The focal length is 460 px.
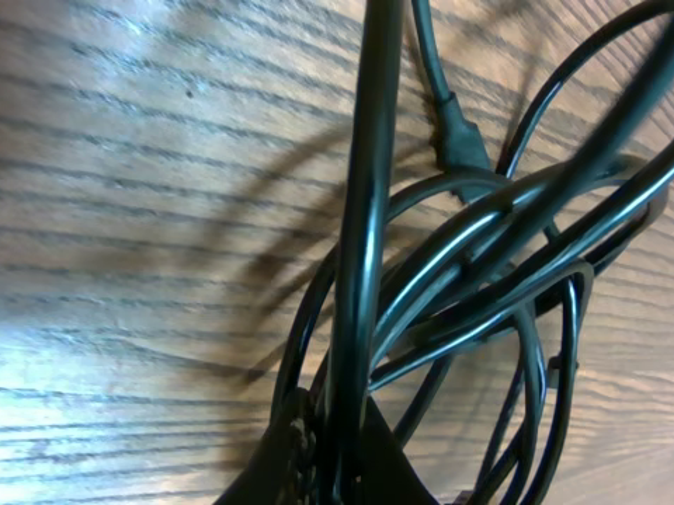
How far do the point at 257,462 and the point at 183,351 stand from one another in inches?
2.28

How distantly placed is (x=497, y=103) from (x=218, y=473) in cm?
14.3

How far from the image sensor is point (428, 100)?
12.9 centimetres

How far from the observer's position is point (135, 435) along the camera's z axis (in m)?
0.116

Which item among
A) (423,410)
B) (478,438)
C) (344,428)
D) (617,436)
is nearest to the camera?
(344,428)

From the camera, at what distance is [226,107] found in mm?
100

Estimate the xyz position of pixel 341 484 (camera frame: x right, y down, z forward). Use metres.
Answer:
(0.001, 0.039, 0.075)

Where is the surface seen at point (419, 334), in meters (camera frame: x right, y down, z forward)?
(0.019, 0.019, 0.108)

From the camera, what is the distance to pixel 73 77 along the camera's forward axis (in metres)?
0.083

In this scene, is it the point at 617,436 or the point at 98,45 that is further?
the point at 617,436

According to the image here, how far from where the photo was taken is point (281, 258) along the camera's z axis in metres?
0.121

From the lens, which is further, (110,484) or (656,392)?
(656,392)

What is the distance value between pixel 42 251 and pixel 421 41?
0.335 feet

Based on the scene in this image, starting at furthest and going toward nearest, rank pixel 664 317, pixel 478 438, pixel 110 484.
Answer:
pixel 664 317, pixel 478 438, pixel 110 484

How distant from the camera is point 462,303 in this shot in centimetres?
10.8

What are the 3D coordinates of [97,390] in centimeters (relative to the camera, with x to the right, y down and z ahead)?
(-5.6, 3.2, 10.6)

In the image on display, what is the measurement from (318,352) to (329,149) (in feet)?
0.200

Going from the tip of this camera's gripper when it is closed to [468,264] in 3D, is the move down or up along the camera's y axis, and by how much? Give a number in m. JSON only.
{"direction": "up", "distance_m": 0.031}

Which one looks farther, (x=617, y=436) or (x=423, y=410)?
(x=617, y=436)

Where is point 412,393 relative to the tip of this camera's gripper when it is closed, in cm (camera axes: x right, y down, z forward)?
(2.9, 1.9, 7.7)

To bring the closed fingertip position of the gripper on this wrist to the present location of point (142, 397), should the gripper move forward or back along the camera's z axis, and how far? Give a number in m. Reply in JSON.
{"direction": "forward", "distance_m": 0.018}

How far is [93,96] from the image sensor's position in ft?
0.282

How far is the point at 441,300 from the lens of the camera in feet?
0.352

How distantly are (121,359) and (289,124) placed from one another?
0.068 m

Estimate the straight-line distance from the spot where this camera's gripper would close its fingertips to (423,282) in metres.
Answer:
0.034

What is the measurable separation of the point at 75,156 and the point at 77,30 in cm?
2.3

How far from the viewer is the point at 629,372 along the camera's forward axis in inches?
11.53
